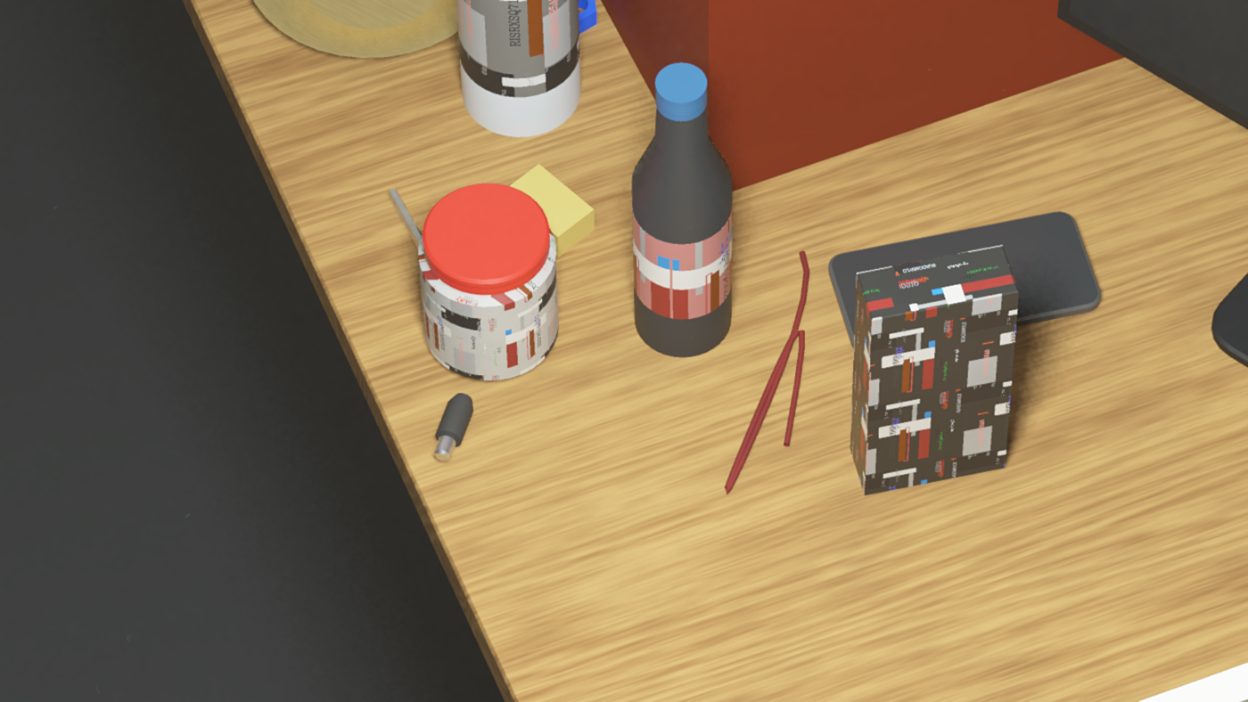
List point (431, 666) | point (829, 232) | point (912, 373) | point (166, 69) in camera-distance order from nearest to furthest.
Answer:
point (912, 373)
point (829, 232)
point (431, 666)
point (166, 69)

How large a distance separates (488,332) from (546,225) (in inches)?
2.92

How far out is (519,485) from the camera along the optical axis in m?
3.165

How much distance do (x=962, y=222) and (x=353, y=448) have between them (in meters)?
0.852

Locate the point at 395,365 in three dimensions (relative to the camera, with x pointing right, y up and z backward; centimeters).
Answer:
(-14.0, -0.9, -321.9)

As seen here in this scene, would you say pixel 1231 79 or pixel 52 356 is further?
pixel 52 356

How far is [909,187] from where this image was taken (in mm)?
3294

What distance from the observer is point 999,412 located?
3117 millimetres

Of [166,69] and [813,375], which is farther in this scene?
[166,69]

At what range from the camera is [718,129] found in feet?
10.622

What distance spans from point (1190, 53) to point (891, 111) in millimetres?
217

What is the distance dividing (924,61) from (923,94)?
0.111 ft

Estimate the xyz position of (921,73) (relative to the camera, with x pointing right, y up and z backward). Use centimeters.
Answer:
(18.6, 17.3, -327.7)

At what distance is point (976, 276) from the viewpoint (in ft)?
9.936

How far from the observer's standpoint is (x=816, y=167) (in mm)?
3304

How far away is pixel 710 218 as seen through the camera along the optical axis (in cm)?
311.4

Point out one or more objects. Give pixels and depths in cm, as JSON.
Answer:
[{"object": "jar", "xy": [488, 281], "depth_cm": 312.9}]

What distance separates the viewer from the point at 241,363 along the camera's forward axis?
4053mm
